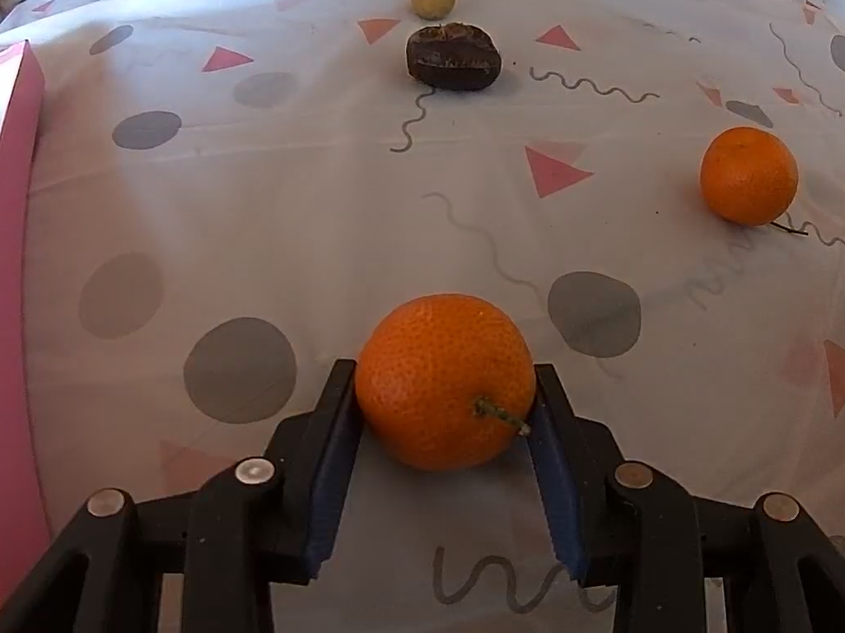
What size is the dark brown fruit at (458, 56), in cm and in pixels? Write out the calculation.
True size ~ 4.2 cm
Edge pixels: (406, 56), (500, 56)
Size in the image = 500 - 406 = 94 px
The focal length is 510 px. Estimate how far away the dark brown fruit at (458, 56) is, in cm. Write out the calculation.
Distance from the camera = focal length * true size / size in the image = 510 * 4.2 / 94 = 22.8 cm
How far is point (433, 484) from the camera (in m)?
0.11
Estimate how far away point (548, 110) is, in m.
0.22
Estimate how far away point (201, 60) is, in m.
0.22
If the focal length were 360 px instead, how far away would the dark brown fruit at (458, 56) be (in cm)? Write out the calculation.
Distance from the camera = focal length * true size / size in the image = 360 * 4.2 / 94 = 16.1 cm
